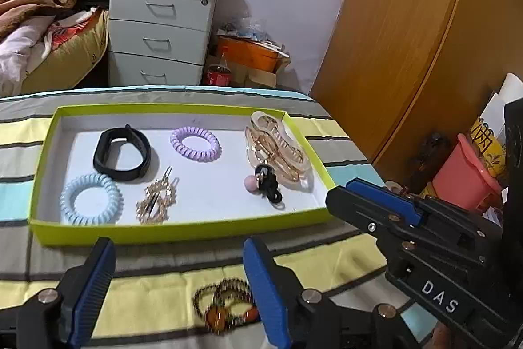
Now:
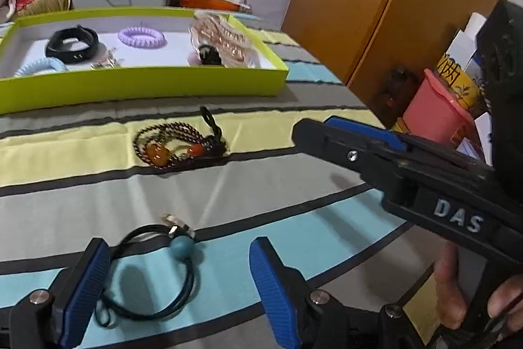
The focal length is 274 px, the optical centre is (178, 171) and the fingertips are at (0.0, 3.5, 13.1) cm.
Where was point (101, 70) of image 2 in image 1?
[163, 226]
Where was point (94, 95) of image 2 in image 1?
[152, 239]
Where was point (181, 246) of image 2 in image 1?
out of view
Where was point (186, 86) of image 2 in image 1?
[243, 230]
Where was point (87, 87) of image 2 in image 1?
[146, 236]
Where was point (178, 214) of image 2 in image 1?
out of view
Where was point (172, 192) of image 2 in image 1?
out of view
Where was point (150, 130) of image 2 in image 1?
[210, 293]
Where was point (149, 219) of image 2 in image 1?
out of view
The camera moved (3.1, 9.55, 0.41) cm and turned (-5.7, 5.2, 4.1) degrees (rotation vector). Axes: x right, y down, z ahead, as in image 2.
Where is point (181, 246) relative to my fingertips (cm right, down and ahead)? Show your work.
Same point in image 1: out of view, so can't triangulate
Depth by eye ≈ 13.7 cm
Right of the camera ≈ 0.2 cm
Down from the camera ≈ 3.9 cm
Offset = (right, down, depth) − fingertips = (0.2, 3.9, 13.7) − (0.0, 3.5, 13.1) = (0.2, 0.4, 0.6) cm
Is that point where the fingertips would close? maybe
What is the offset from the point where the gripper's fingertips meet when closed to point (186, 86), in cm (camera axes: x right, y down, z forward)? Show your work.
Same point in image 1: (243, 230)
Lens distortion: small
Without the rotation = (243, 230) rotated by (5.7, -5.2, -4.1) degrees = (219, 197)
Disparity in y = 197 − 86 = 111 px
Pixels from centre = 197 − 171 = 26 px
Depth = (focal length × move down − pixels from centre × move ahead) ÷ disparity = (274 × 9.55 − 26 × 0.41) ÷ 111 = (2616.7 − 10.66) ÷ 111 = 2606.04 ÷ 111 = 23.5 cm
Right of the camera ≈ 0.7 cm
Down from the camera ≈ -7.5 cm
Offset = (right, down, depth) − fingertips = (0.7, -7.5, 23.5) − (0.0, 3.5, 13.1) = (0.7, -11.0, 10.4) cm
Is that point where the fingertips would close? no
